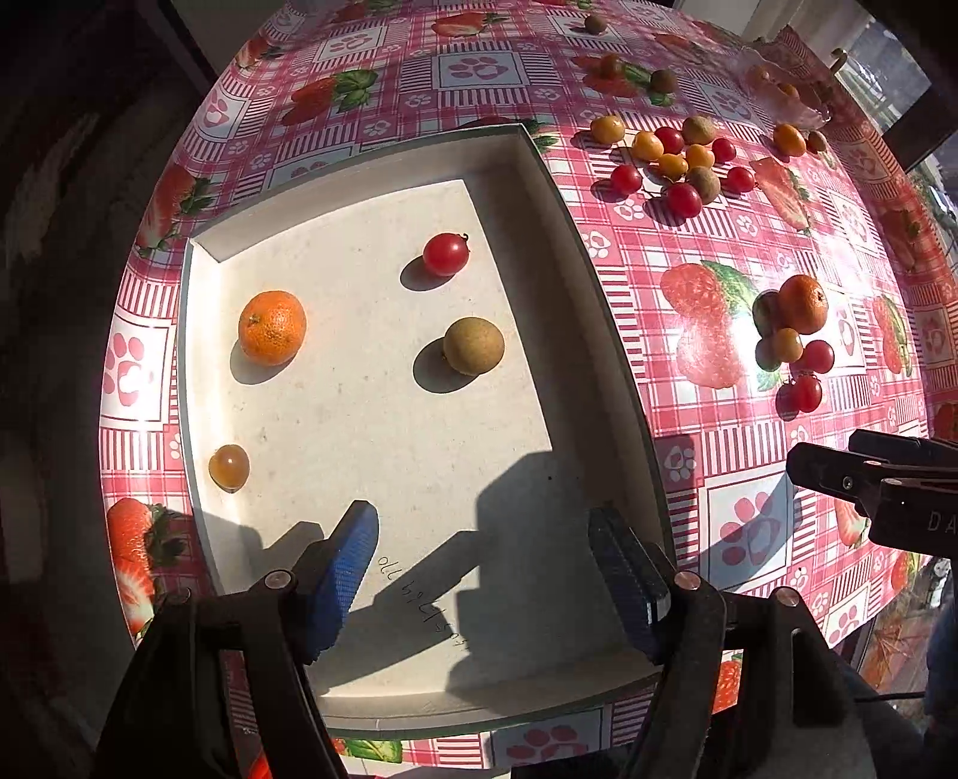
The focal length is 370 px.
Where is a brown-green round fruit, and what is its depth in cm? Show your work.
Position in the image: (473, 347)
Edges: (443, 346), (504, 346)
Size in the image = 504 - 443 = 61 px
True size ≈ 2.6 cm
Depth = focal length * true size / size in the image = 370 * 2.6 / 61 = 15.8 cm
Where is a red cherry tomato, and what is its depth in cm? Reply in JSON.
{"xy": [447, 253], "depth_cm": 16.4}
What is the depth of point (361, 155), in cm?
16.1
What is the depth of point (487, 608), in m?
0.159
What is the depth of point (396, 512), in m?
0.166
